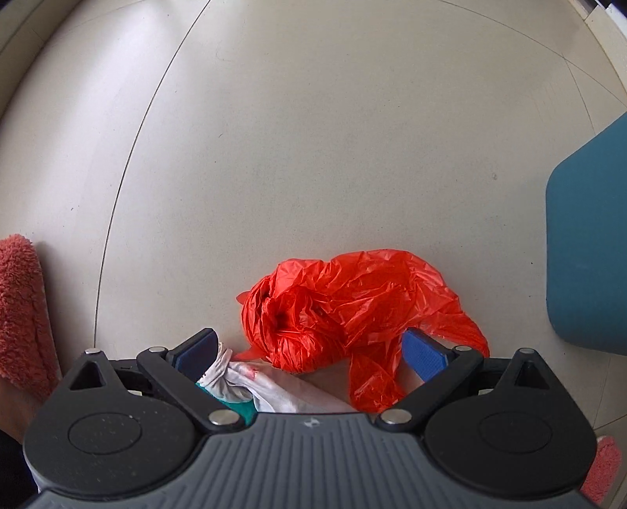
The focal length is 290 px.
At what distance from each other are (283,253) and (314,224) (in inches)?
1.32

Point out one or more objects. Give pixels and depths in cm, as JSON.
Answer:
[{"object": "tiled floor", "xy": [314, 137], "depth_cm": 24.1}]

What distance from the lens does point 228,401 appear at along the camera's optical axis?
177 millimetres

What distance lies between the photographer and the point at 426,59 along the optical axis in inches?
9.99

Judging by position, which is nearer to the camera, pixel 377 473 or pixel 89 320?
pixel 377 473

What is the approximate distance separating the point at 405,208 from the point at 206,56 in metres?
0.27

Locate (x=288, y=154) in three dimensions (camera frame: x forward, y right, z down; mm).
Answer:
(240, -21, -90)

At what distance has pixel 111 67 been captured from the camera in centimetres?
26.3

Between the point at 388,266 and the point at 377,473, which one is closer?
the point at 377,473

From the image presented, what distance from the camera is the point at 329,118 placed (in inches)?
9.59

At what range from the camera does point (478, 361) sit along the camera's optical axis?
0.08m

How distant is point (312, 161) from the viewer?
0.782 feet

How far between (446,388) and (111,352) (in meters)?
0.28

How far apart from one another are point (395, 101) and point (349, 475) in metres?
0.29

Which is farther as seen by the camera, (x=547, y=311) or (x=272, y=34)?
(x=272, y=34)

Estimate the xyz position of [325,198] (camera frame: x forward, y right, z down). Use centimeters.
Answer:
(23.4, 1.0, -5.0)

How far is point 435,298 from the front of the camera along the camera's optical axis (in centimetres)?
17.0

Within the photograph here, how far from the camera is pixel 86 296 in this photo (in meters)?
0.23
